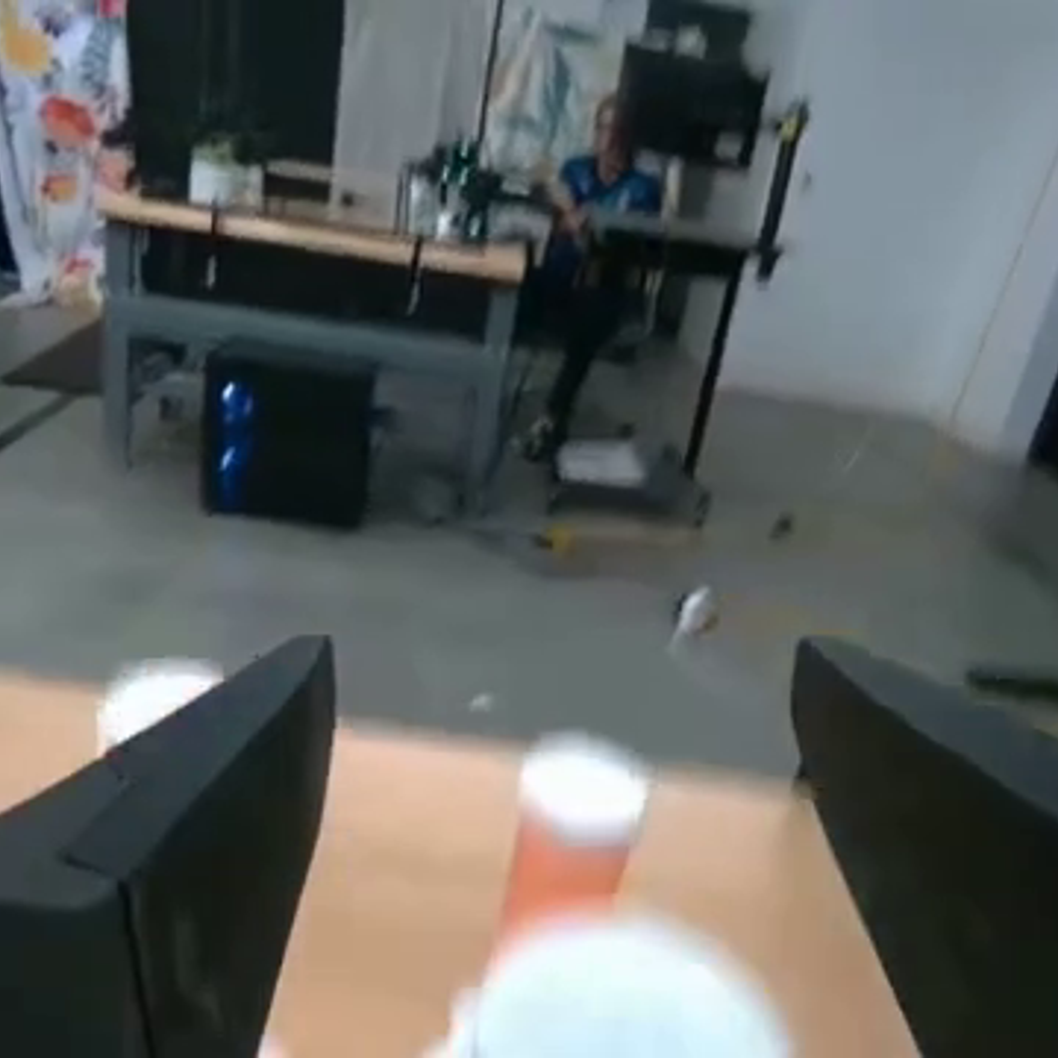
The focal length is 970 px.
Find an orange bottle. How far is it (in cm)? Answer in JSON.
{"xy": [583, 836], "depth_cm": 18.7}
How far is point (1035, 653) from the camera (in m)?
2.529
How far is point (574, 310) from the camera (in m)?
3.391
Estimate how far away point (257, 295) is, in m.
2.998
